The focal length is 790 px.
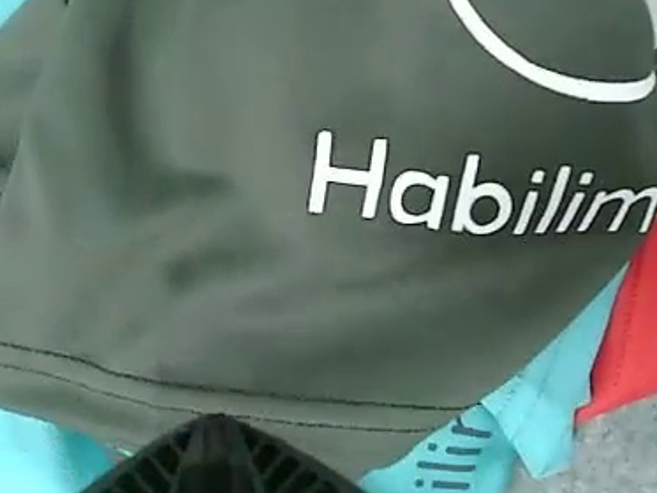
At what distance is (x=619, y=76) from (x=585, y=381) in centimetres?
8.4

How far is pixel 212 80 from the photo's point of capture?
7.54 inches

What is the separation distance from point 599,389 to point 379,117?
0.11m

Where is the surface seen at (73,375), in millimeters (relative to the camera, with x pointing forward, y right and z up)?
(201, -66, -34)

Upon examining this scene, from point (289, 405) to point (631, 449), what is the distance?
4.40 inches

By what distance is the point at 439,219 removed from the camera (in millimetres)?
186

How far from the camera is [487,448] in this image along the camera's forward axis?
0.731ft

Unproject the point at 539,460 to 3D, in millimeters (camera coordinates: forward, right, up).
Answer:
(215, 57, -58)

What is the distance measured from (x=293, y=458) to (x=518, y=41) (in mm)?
111

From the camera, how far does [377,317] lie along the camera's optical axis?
19.2 centimetres

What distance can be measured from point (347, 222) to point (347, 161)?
14mm

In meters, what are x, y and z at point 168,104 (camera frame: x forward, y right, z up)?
(0.195, -0.039, 0.035)

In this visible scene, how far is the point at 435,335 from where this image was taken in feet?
0.64

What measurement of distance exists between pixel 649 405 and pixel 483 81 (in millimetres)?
120

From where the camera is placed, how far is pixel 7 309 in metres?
0.20

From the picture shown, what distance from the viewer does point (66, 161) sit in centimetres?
19.5

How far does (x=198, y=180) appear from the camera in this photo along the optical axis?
0.638ft

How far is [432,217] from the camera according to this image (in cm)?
18.6
